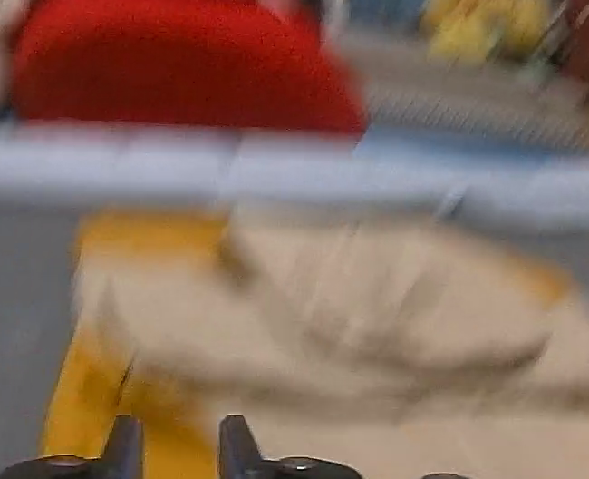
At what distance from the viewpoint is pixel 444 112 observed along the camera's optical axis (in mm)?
1699

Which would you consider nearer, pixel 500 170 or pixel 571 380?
pixel 571 380

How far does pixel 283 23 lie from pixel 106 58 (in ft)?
1.050

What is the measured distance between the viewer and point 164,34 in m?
1.010

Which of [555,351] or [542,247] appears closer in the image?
[555,351]

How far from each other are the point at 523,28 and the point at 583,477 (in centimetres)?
152.3

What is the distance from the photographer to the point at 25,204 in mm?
830

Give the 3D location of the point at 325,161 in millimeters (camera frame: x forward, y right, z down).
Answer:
(1114, 53, -130)

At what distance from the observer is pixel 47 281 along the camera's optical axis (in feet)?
2.201

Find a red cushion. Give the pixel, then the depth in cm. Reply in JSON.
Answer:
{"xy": [186, 63], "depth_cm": 104.1}

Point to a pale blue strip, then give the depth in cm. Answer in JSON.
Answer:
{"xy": [113, 171], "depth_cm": 92.6}

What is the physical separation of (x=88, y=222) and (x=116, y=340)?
27.6cm

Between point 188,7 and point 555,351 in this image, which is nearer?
point 555,351

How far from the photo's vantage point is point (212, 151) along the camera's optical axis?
106.0cm

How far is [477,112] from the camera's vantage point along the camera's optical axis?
175.3cm

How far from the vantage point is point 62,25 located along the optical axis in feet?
3.209

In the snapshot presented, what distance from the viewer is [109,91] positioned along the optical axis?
1042 millimetres

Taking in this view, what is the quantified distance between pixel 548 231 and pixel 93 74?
796mm

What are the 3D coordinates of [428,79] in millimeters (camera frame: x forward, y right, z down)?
(1703, 356, -414)
